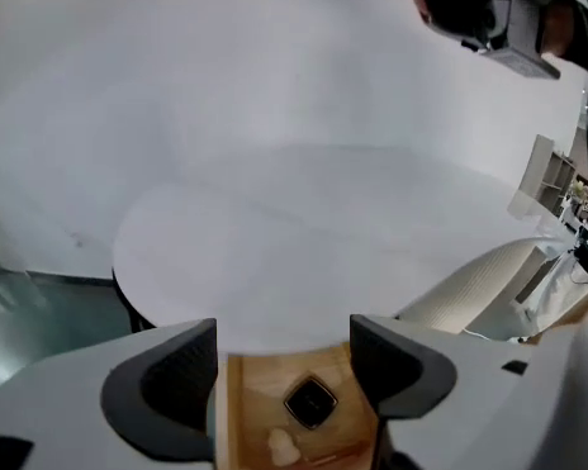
Which of these is closer to the viewer: the surface at (x=383, y=305) or the surface at (x=160, y=86)?
Answer: surface at (x=383, y=305)
Can you measure the surface at (x=160, y=86) to the surface at (x=397, y=210)? Report lengths in cm.
Answer: 74.6
From where this photo was taken, how far away is the surface at (x=342, y=300)? Report lengths in cm.
Answer: 17.1
Along the viewing direction, how far away is the surface at (x=290, y=340)? Report lengths in cm.
Answer: 14.2
